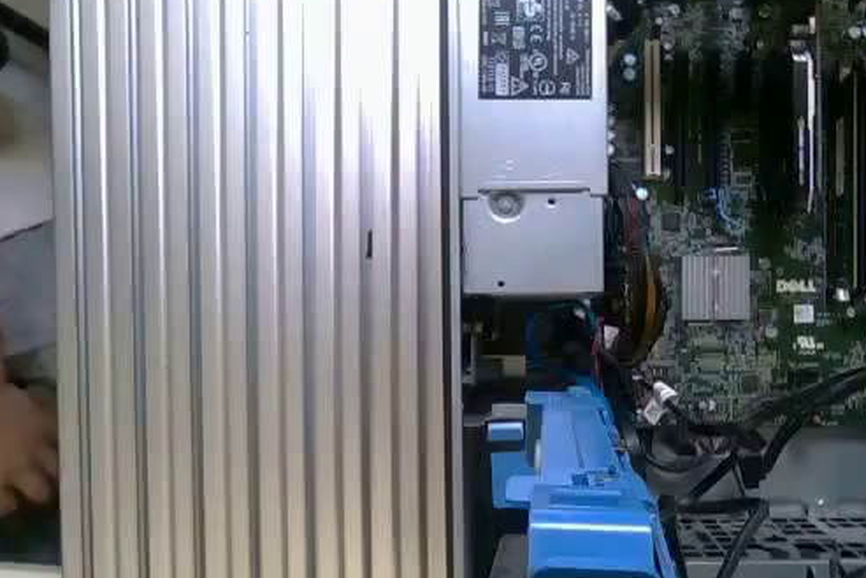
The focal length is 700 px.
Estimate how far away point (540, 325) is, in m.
0.388
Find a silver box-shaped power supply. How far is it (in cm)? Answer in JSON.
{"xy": [529, 50], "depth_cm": 30.2}
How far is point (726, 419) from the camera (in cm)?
45.6
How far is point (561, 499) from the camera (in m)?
0.127
